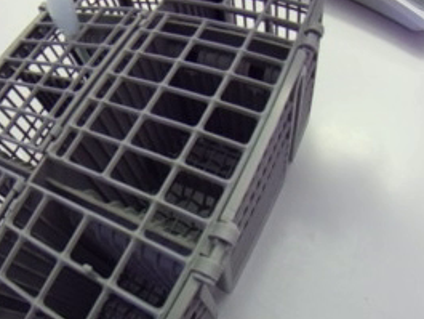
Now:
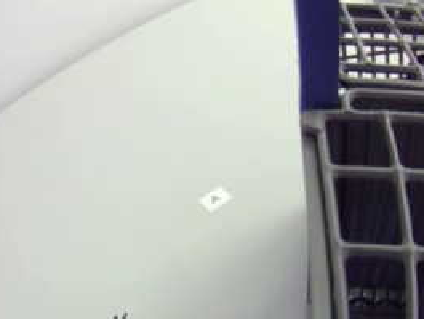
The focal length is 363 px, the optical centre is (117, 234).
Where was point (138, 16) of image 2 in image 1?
out of view
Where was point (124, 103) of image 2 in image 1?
out of view
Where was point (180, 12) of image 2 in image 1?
out of view
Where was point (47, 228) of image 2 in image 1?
out of view
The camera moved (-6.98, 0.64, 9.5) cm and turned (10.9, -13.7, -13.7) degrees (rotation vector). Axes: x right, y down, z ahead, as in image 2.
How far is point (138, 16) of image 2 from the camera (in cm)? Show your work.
Same point in image 1: out of view, so can't triangulate
Depth by eye: about 50.0 cm
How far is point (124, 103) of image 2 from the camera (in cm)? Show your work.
Same point in image 1: out of view, so can't triangulate
Depth by eye: about 36.0 cm
